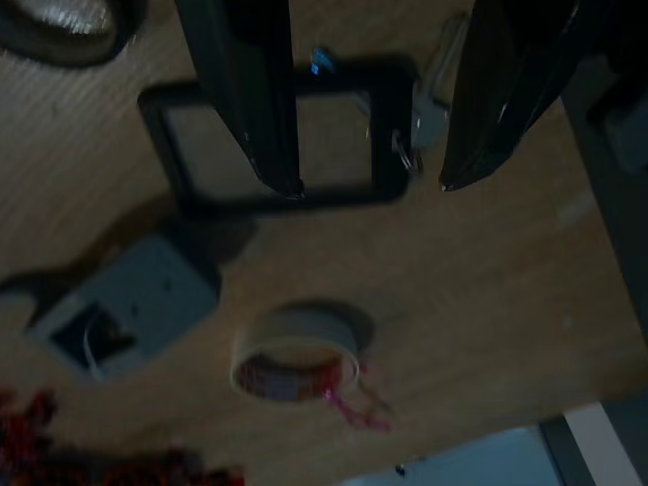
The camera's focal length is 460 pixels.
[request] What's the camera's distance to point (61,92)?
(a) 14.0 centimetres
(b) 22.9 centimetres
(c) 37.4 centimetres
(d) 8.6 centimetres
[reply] b
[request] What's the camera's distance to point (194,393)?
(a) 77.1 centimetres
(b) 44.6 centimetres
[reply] b
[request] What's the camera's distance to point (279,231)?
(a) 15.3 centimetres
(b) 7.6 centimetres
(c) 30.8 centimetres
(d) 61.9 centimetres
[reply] c
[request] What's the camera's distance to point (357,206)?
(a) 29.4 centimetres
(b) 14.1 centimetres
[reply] a
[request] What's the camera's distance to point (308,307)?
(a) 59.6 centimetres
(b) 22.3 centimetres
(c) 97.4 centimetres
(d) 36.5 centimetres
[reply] d
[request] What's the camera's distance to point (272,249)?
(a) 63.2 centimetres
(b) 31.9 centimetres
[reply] b
